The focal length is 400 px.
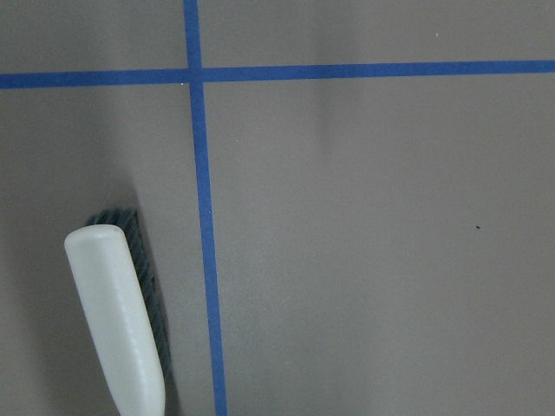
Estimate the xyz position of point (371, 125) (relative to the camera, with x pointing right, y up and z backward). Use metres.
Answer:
(0.075, 0.066, -0.323)

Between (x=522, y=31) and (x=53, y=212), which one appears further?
(x=522, y=31)

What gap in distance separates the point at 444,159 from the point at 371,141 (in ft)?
0.217

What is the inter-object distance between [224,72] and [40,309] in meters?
0.234

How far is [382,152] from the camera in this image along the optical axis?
0.328m

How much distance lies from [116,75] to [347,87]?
0.172 meters

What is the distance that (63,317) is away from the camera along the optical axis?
0.318 meters

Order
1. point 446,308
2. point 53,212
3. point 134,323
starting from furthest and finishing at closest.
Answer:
point 446,308 > point 53,212 > point 134,323

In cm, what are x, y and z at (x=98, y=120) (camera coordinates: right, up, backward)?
(-13.2, 6.3, -29.3)

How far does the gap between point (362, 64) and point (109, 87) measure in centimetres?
19.1

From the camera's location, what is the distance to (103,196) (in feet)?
0.998

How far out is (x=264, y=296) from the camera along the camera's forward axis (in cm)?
33.8

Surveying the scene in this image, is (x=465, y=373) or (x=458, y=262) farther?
(x=465, y=373)

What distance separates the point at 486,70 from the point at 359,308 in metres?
0.225

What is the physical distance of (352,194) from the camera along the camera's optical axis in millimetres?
332

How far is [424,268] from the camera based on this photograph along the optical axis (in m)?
0.354

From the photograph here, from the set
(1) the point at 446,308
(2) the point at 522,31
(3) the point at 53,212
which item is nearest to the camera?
(3) the point at 53,212

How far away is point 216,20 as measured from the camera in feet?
0.956

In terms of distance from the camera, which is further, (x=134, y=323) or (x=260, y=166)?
(x=260, y=166)

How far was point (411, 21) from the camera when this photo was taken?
311mm

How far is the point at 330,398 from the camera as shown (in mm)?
366

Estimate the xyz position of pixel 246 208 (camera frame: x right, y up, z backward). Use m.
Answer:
(-0.026, -0.001, -0.322)

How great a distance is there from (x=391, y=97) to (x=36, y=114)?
267 millimetres
